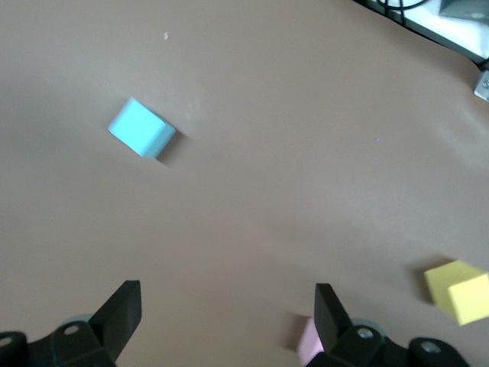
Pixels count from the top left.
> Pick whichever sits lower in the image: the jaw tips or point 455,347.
point 455,347
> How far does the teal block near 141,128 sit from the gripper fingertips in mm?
326
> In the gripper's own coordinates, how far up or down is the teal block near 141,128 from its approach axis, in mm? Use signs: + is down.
-122
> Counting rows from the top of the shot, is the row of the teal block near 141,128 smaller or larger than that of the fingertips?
smaller
